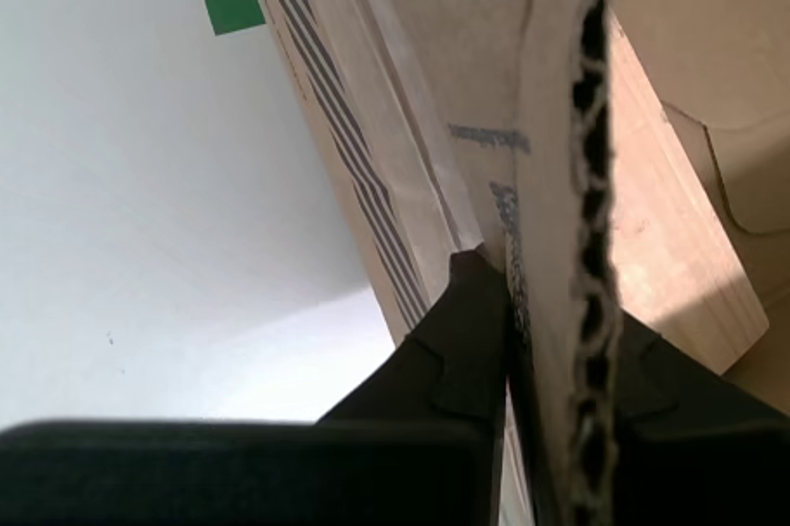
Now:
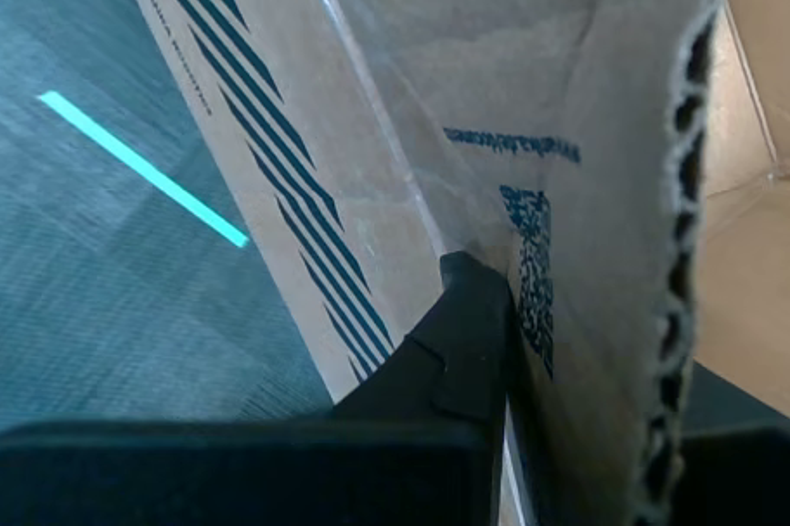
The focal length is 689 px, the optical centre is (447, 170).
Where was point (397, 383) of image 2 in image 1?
on the gripper
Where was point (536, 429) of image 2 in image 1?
on the gripper
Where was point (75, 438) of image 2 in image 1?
on the gripper
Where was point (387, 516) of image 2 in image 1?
on the gripper
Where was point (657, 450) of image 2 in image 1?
on the gripper
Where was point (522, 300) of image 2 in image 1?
on the gripper
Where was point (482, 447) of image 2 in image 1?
on the gripper
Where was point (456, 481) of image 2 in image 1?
on the gripper
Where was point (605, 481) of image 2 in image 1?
on the gripper
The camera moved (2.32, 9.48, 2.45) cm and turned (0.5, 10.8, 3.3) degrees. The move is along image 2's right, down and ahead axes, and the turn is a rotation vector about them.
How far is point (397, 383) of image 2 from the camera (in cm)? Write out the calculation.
Match in image 1: it moves with the camera, so can't triangulate
Depth ≈ 6.3 cm
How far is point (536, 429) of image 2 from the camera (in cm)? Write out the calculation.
Match in image 1: it moves with the camera, so can't triangulate
Depth ≈ 8.5 cm
